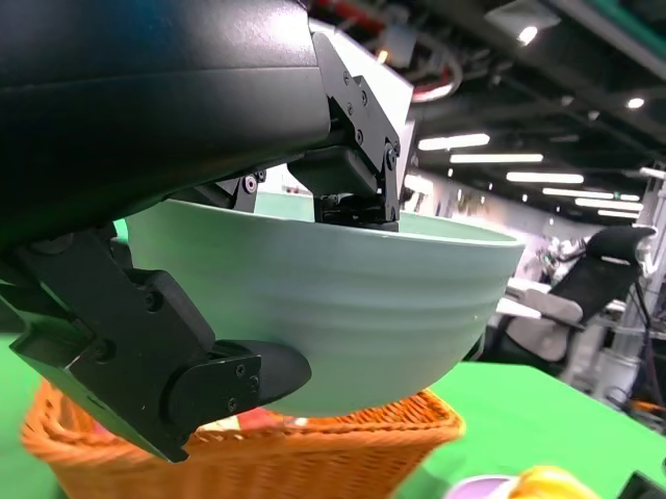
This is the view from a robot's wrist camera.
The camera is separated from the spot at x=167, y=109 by 2.1 in.
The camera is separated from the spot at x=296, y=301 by 3.8 in.
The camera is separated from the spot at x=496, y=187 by 192.8 in.
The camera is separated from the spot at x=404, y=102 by 94.5 in.
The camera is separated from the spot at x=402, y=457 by 11.4 in.
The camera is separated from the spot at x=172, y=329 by 2.8 in.
